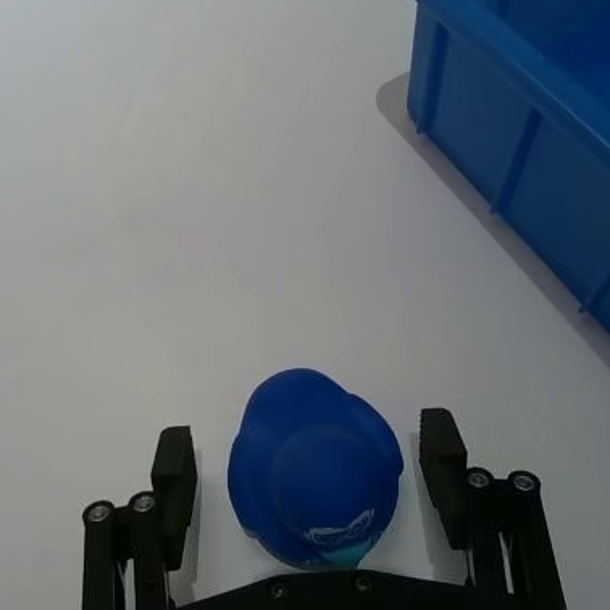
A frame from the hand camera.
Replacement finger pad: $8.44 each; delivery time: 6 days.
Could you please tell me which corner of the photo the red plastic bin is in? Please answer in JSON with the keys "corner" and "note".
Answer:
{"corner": "top right", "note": "The bin is blue, not red."}
From this photo, how wide is the small blue cap-shaped toy near (312, 463)? (Unit: cm) Round it. Return JSON.
Answer:
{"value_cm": 5}
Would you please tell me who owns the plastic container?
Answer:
Sorry, the photo can't tell.
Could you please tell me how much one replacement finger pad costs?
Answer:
One replacement finger pad costs $8.44.
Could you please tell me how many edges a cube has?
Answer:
A cube has 12 edges.
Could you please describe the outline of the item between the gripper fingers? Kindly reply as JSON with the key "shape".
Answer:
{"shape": "rounded and lobed"}
